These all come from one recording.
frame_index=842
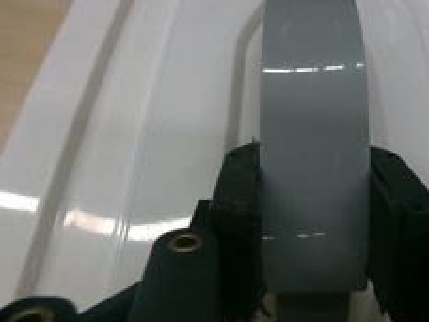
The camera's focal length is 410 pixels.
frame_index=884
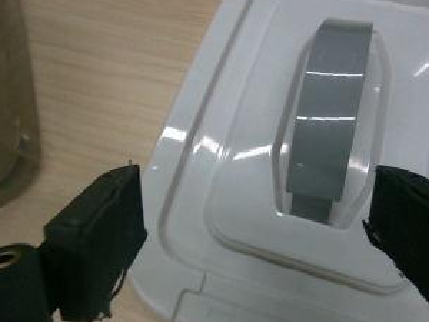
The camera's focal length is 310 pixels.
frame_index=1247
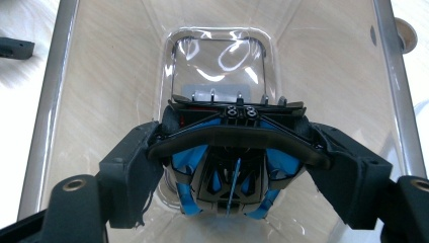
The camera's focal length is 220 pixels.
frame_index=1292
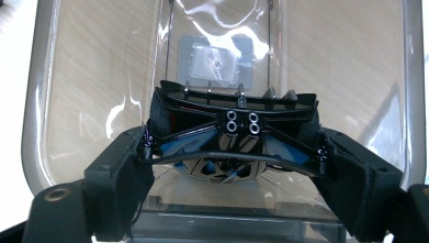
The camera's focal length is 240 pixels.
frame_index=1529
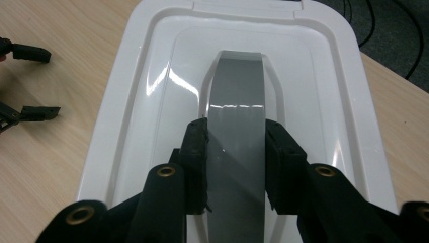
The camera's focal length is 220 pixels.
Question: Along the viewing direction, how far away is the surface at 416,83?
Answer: 105.4cm

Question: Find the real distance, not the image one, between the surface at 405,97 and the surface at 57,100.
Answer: 51.7cm

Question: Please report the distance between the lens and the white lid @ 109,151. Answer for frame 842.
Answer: 14.9cm

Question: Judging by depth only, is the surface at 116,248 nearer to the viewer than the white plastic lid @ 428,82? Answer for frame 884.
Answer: Yep

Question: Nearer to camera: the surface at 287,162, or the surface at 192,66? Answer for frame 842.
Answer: The surface at 287,162

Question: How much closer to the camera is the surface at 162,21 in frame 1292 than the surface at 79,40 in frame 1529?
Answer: 10.5cm

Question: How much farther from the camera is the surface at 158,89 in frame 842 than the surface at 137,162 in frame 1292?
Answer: 9.1cm

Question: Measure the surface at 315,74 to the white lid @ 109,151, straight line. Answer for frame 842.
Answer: 8.4cm

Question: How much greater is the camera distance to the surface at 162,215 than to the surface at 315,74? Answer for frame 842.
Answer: 4.8cm

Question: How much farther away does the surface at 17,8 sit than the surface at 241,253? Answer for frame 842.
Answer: 19.0cm

